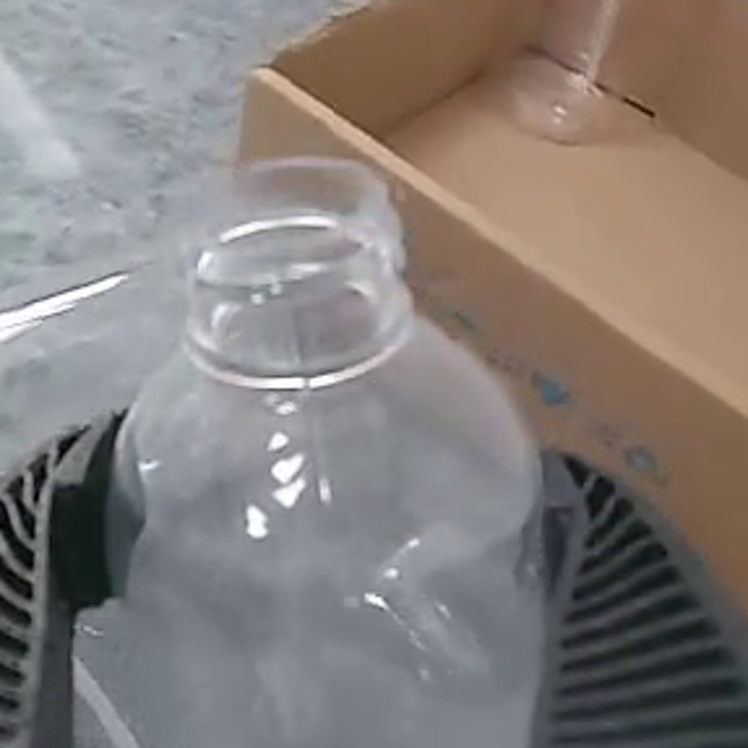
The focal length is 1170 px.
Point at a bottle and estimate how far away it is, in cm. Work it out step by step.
Location: (324, 514)
Edges: (110, 503), (540, 503)
Apparent size = 540 - 110 = 430 px
True size ≈ 4.2 cm
Depth = focal length * true size / apparent size = 1170 * 4.2 / 430 = 11.4 cm
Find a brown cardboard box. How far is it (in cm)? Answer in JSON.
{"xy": [736, 301], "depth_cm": 31.9}
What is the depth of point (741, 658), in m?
0.09
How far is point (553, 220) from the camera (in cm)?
32.9
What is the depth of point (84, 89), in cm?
33.1
